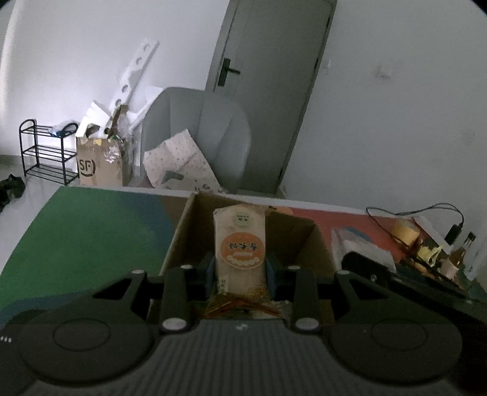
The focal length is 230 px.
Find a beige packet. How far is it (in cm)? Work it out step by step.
Position in the image: (239, 224)
Edge pixels: (215, 251), (265, 249)
Apparent span = sqrt((265 - 215)^2 + (251 - 249)^2) = 50 px
True span: about 3.3 cm
Depth = focal length * true span / apparent span = 230 * 3.3 / 50 = 15.2 cm
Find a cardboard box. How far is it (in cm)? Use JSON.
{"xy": [103, 164], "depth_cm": 145.2}
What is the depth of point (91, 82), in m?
1.34
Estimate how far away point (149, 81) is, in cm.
149.1
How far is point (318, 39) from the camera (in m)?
1.53
